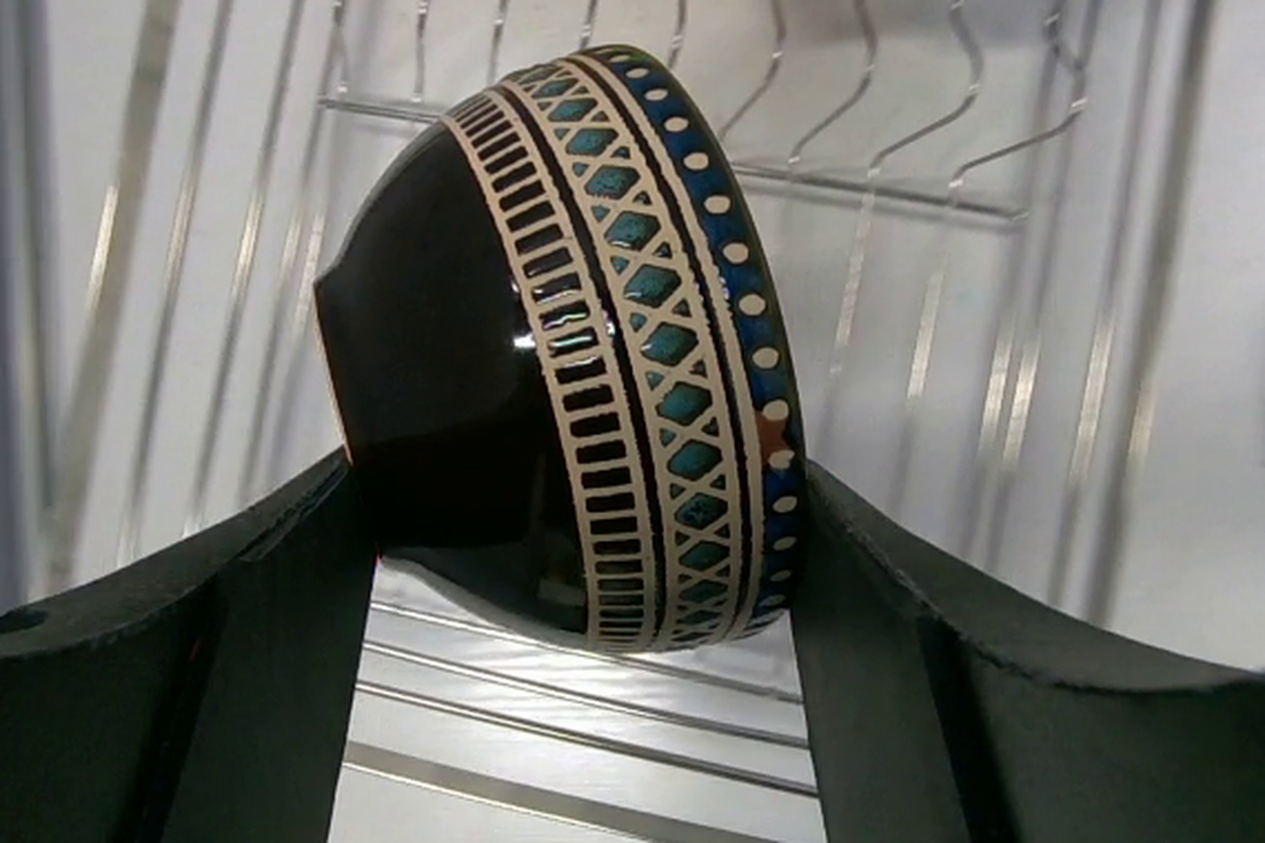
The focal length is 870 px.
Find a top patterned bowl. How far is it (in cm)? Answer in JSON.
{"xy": [551, 324], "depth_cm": 11.6}
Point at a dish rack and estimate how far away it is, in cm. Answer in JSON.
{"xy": [950, 129], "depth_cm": 34.8}
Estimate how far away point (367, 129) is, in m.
0.375
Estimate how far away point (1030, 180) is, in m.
0.344
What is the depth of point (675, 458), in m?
0.116
